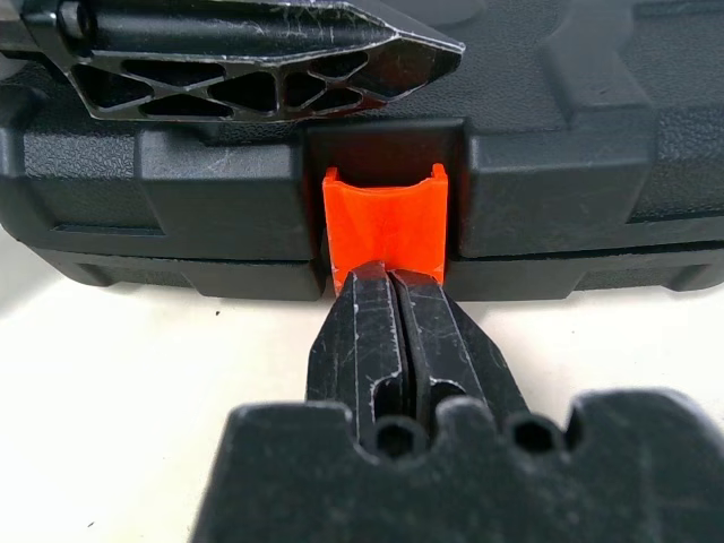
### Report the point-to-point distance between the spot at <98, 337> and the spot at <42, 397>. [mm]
21 millimeters

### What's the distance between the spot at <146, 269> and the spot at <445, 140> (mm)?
88 millimeters

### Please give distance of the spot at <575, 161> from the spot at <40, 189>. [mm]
118 millimeters

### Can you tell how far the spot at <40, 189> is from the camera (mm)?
103 millimeters

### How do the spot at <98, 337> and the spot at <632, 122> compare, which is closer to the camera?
the spot at <632, 122>

